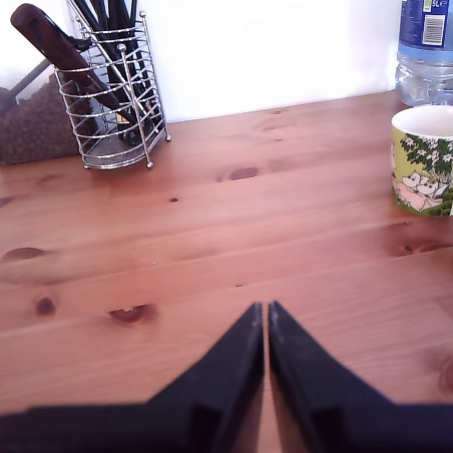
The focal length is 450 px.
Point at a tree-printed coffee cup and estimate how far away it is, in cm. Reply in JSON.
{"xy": [439, 141], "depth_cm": 37.7}
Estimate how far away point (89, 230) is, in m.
0.449
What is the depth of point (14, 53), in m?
0.620
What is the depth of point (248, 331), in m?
0.107
